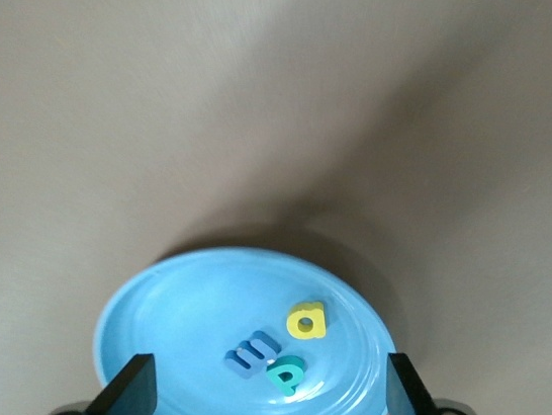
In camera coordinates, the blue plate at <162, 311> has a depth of 26 cm.
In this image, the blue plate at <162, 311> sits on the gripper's left.
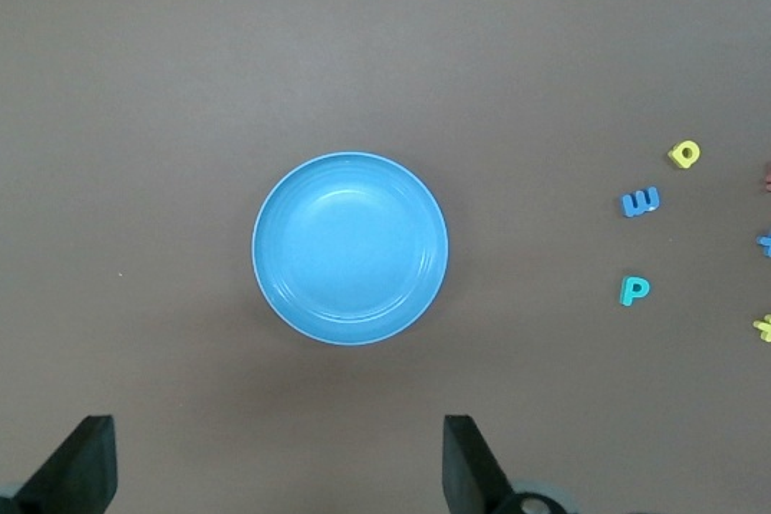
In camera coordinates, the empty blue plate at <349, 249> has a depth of 58 cm.
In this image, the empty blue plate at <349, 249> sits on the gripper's right.
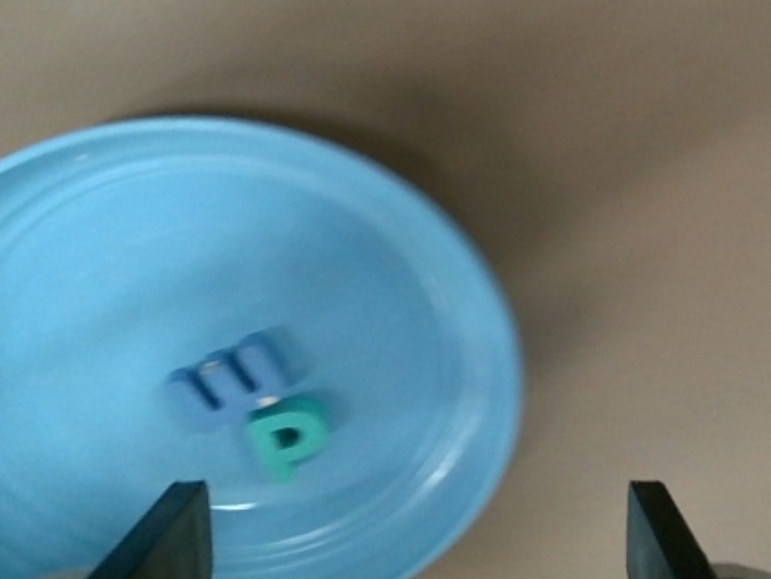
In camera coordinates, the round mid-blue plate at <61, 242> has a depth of 21 cm.
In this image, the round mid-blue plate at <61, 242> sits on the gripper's left.
